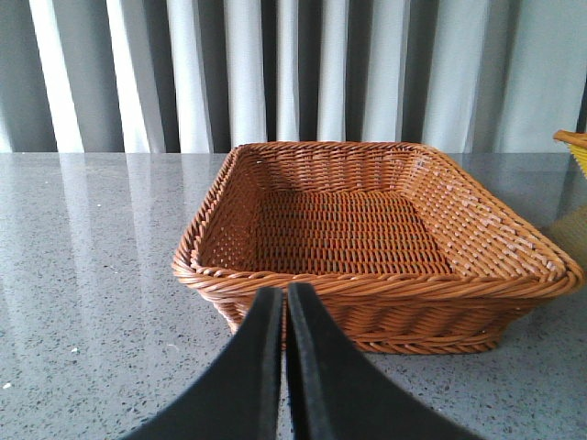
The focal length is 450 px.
The distance from the camera to the surface at (11,138) is 76 centimeters.
The estimated depth of the surface at (37,250) from the camera is 44 centimeters.
Looking through the camera, the surface at (367,33) is about 73 centimeters away.
Relative to the camera, the surface at (395,137) sits at a depth of 77 centimeters.
A straight line from the surface at (37,250) to the surface at (266,189) would be 25 centimeters long.
In camera coordinates, the surface at (471,156) has a depth of 76 centimeters.
